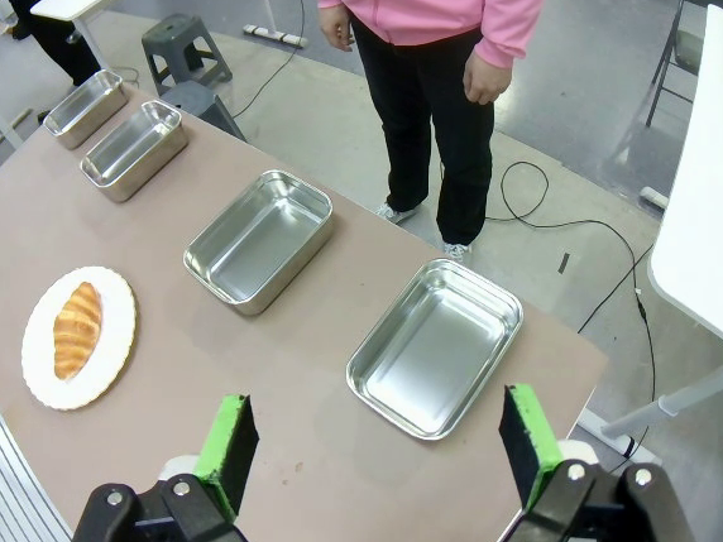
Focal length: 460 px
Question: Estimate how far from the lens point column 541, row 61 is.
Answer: 2.09 metres from the camera.

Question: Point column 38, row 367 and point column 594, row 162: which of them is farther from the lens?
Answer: Point column 594, row 162 is the more distant one.

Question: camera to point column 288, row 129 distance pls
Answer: 2.04 metres or so.

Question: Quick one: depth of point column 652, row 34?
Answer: Roughly 2.18 metres from the viewpoint.

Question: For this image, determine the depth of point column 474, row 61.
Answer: Depth: 0.76 metres.

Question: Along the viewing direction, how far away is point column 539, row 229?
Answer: 1.60 metres.

